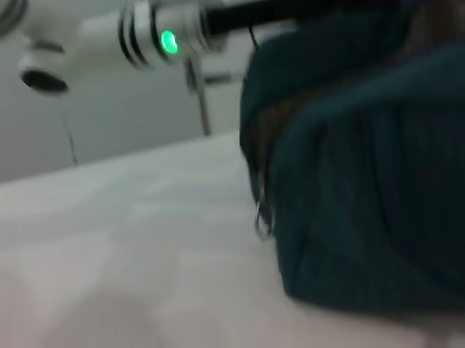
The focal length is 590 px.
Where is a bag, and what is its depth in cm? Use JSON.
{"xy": [370, 174], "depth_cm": 33.5}
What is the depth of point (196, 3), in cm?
51.0
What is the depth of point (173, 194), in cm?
69.4
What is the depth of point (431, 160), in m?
0.317
